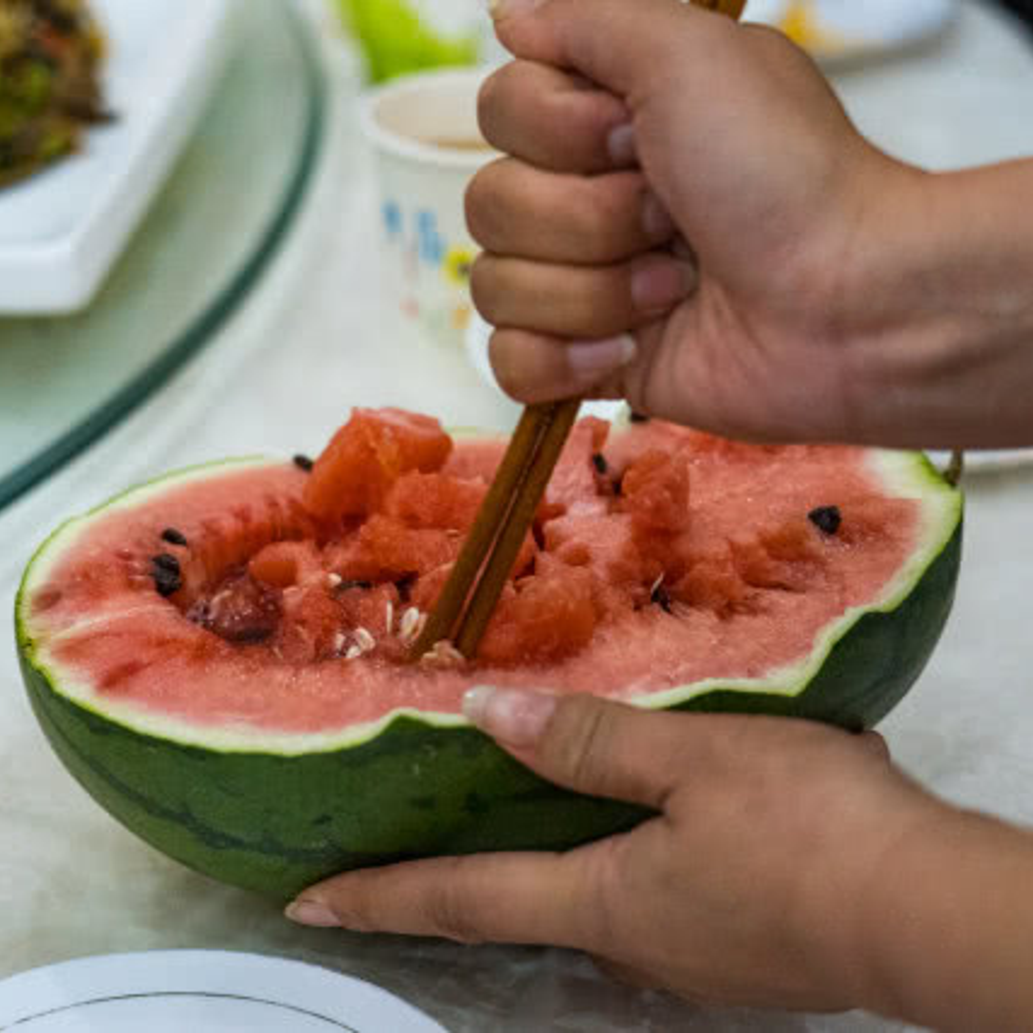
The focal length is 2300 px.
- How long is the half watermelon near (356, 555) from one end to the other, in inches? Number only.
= 9.4
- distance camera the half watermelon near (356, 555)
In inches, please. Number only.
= 23.7
